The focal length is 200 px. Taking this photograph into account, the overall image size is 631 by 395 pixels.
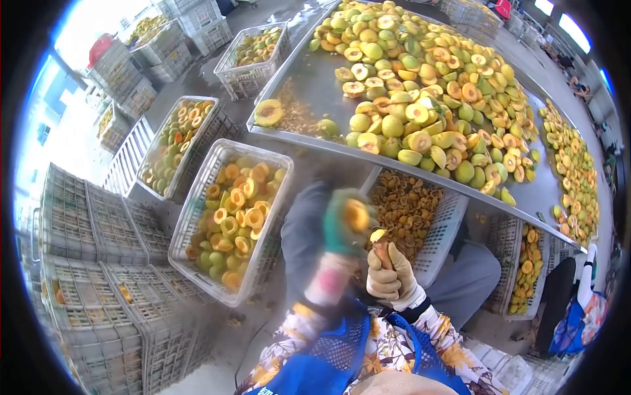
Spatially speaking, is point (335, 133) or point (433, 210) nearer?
point (335, 133)

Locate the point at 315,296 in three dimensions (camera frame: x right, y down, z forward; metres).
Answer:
(-0.010, 0.178, 0.339)

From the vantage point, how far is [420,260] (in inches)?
26.94

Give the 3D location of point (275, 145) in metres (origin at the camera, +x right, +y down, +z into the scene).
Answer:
(-0.247, -0.288, 1.046)

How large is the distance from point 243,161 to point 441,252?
2.627 ft

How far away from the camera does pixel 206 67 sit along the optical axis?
134.2 centimetres

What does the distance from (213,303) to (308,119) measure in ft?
2.686

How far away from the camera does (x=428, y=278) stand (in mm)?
550

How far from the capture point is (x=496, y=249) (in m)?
0.716

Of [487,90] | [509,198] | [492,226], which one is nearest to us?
[509,198]

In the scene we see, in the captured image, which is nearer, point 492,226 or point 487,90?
point 487,90

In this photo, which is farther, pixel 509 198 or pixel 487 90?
pixel 487 90

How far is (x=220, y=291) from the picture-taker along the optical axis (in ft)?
1.919

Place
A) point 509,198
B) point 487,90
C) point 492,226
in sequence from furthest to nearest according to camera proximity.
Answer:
1. point 492,226
2. point 487,90
3. point 509,198

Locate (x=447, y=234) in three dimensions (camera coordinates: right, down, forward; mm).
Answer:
(440, 125, 595)

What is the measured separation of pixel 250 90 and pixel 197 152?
0.510m

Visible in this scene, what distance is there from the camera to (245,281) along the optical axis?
1.877ft

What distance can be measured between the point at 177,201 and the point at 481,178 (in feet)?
3.925

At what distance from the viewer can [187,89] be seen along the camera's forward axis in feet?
4.223

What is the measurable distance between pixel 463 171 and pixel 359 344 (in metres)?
0.496

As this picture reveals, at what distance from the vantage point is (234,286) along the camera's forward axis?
2.097ft

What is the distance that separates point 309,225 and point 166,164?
0.795 meters

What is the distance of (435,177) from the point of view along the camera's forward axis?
17.33 inches
